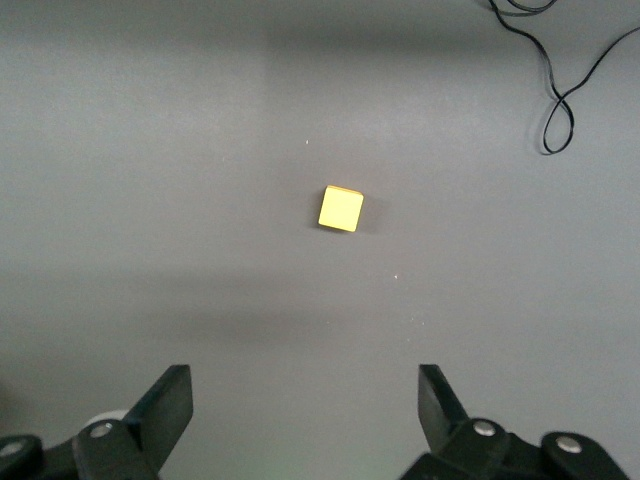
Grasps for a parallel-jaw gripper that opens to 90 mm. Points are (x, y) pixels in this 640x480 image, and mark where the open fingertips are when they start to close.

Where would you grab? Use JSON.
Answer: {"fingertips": [[316, 201], [365, 213]]}

